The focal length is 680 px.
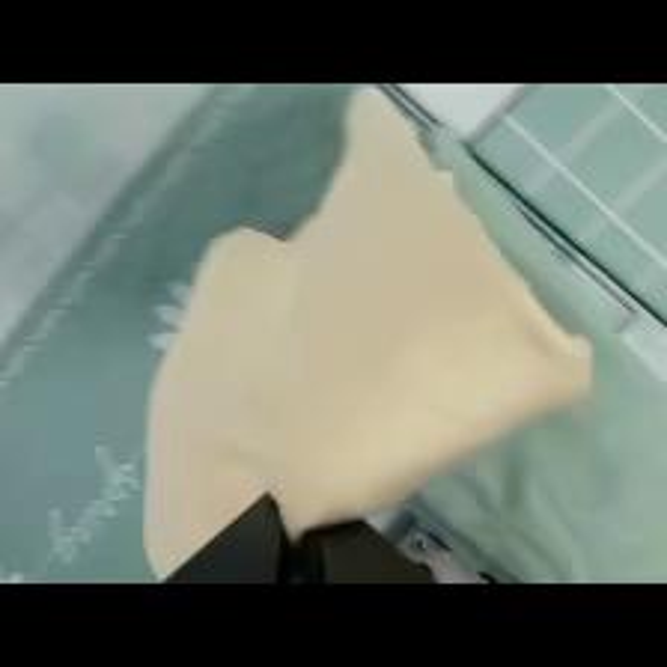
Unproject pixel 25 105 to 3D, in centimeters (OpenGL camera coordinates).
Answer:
(-16.7, 16.7, -43.2)

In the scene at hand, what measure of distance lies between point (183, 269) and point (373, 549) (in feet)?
1.072

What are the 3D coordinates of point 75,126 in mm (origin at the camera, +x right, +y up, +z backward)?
(-135, 155, -433)

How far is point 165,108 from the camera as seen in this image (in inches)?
16.73

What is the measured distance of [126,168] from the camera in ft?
1.426

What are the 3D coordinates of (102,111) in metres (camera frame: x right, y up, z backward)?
(-0.117, 0.163, -0.430)

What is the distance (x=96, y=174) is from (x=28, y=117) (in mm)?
55

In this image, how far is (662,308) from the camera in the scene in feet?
1.353

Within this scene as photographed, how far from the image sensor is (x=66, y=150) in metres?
0.436

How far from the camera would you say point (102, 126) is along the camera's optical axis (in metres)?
0.431

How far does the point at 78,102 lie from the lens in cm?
43.0

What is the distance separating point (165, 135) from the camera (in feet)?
1.403

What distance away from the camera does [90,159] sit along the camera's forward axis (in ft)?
1.429

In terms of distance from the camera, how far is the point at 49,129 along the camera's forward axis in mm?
434
